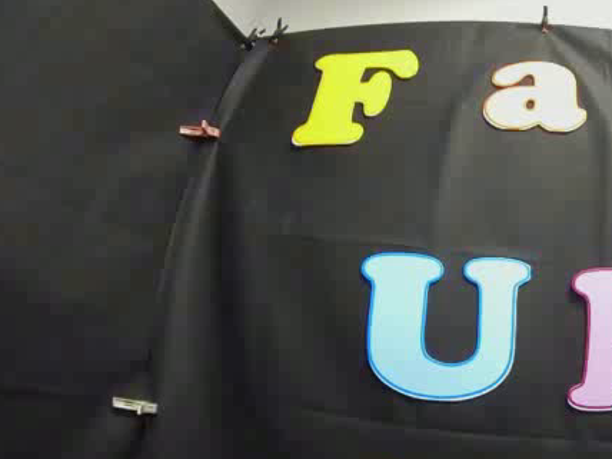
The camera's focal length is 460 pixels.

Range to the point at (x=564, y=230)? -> 811 millimetres
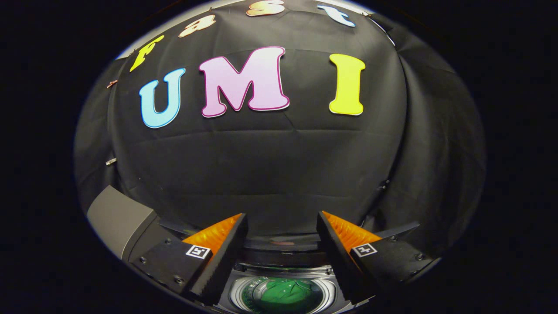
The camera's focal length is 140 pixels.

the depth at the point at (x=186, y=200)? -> 690 millimetres
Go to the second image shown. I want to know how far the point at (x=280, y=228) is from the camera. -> 771 millimetres
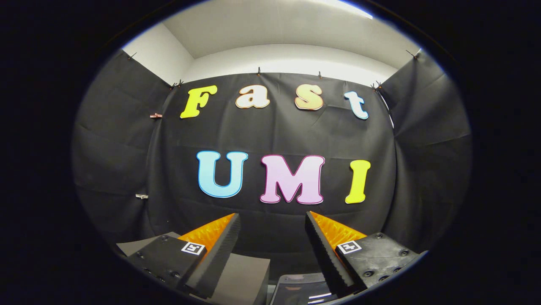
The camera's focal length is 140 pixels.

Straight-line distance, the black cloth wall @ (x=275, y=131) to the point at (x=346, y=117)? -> 453 millimetres
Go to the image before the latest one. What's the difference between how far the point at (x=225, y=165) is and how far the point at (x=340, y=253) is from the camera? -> 512 millimetres
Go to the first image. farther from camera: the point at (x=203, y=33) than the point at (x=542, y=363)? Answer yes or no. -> yes
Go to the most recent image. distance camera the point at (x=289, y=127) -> 728 millimetres
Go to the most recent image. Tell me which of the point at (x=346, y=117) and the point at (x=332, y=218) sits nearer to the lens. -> the point at (x=332, y=218)
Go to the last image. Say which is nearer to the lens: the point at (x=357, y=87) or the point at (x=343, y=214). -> the point at (x=343, y=214)
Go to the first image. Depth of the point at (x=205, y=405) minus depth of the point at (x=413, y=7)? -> -340 millimetres
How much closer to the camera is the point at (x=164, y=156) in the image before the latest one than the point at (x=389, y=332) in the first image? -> 347 millimetres
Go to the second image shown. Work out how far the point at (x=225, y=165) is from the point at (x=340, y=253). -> 590 millimetres
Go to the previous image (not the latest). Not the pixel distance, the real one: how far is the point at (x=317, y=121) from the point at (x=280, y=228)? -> 723 millimetres
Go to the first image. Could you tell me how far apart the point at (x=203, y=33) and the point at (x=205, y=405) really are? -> 1182 millimetres
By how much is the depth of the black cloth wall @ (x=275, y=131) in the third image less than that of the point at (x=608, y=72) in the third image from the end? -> 170 millimetres
